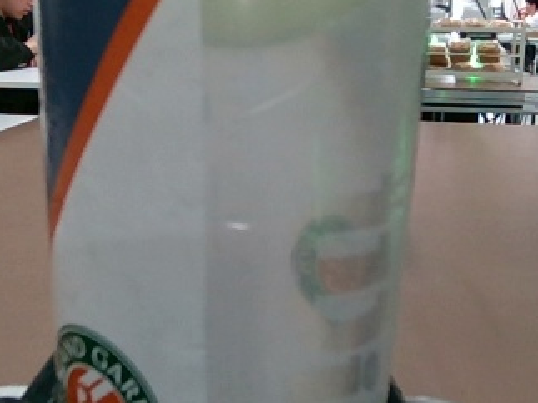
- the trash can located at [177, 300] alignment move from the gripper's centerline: Trash can not visible
- tip-to-can located at [234, 164] offset: Right: 1 cm, then up: 7 cm, then back: 7 cm
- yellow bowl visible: No
